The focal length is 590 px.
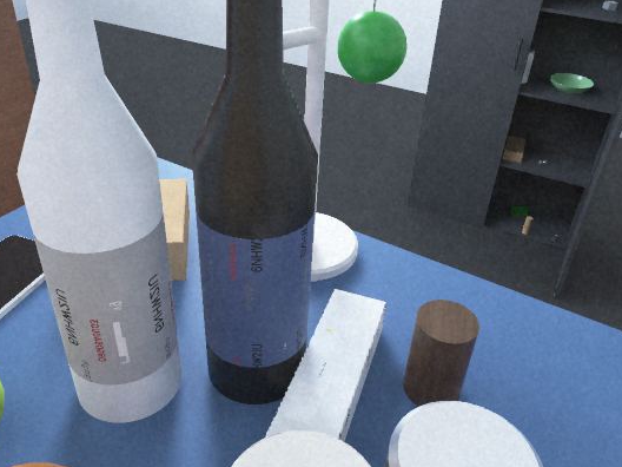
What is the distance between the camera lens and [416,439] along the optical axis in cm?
28.6

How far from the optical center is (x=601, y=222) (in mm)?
2387

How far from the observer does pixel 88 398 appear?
0.404 m

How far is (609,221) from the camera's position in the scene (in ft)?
7.863

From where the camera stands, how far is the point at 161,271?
37.0 centimetres

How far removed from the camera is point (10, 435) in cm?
40.1

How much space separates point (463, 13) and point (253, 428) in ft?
5.982

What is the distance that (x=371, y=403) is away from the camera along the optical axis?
1.435ft

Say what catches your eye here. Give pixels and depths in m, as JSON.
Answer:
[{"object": "cylinder", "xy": [439, 352], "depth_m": 0.401}, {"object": "bottle", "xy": [94, 203], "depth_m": 0.310}]

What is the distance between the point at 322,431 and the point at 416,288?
0.206 meters

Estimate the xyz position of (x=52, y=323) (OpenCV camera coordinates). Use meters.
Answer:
(-0.215, 0.075, 0.488)

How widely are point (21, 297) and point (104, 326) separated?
7.50 inches

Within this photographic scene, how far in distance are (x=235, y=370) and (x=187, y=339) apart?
0.272 ft

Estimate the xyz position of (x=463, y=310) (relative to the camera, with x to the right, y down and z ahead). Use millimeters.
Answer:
(109, 55, 421)

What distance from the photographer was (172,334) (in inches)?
16.07
